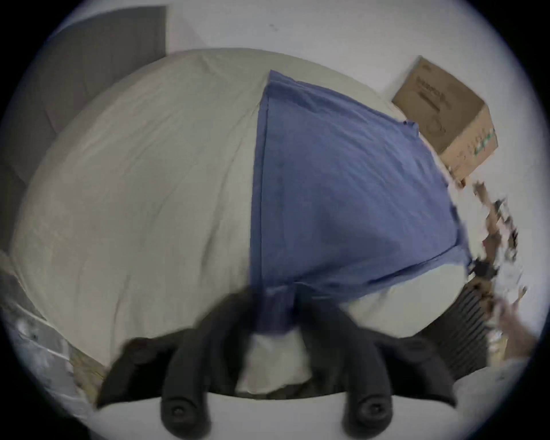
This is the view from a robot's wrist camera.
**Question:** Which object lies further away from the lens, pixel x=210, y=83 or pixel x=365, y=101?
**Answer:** pixel x=365, y=101

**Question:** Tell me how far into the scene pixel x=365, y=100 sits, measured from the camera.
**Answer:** about 0.453 m

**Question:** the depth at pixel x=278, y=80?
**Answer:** about 0.253 m

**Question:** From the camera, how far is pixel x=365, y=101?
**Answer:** about 0.432 m

